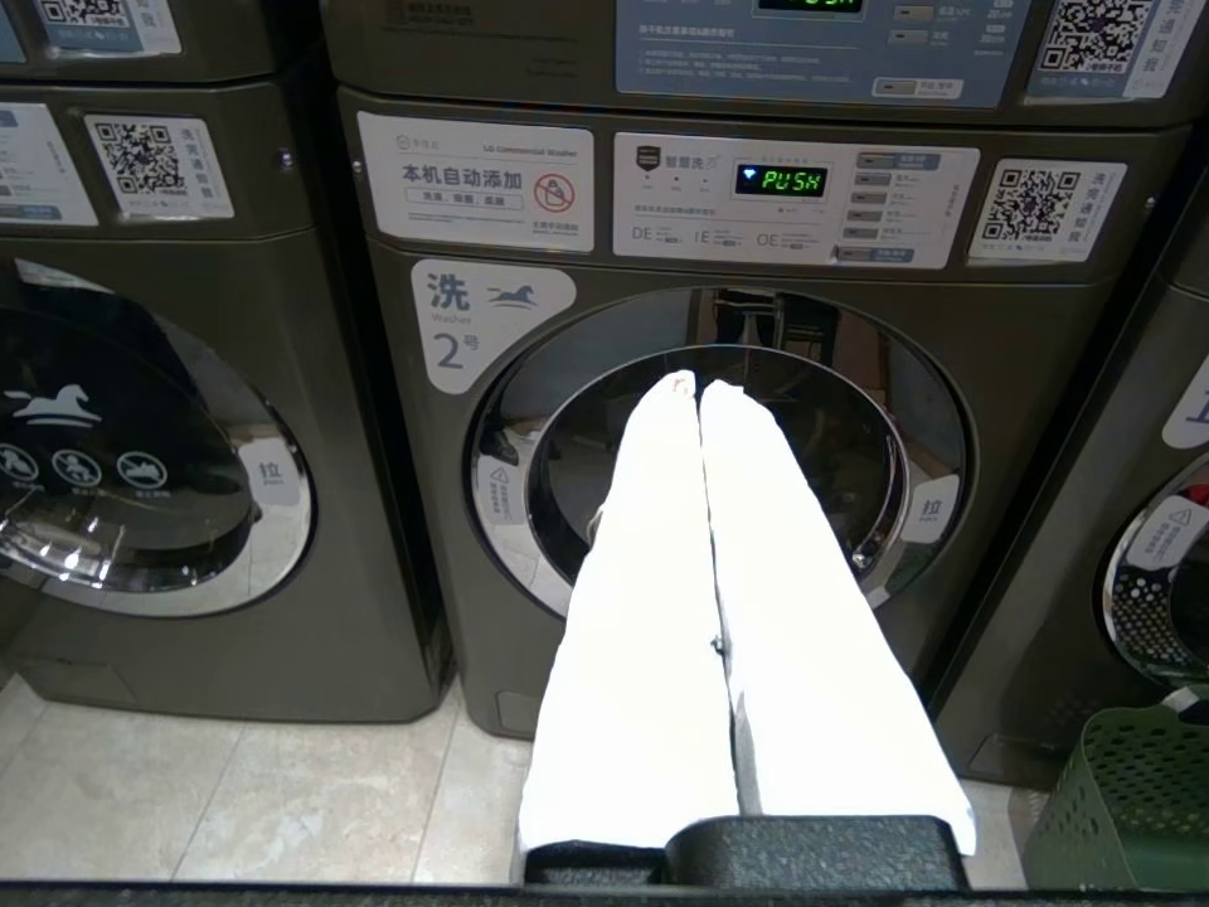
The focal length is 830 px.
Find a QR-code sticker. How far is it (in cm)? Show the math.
Pixel: (159, 159)
Edges: (159, 119), (159, 218)
Size in pixels = 218 - 119 = 99 px
Actual size ≈ 8.6 cm
Distance = focal length * actual size / size in pixels = 830 * 8.6 / 99 = 72.1 cm
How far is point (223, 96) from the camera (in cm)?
65.2
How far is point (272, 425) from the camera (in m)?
0.89
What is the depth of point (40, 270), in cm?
76.1
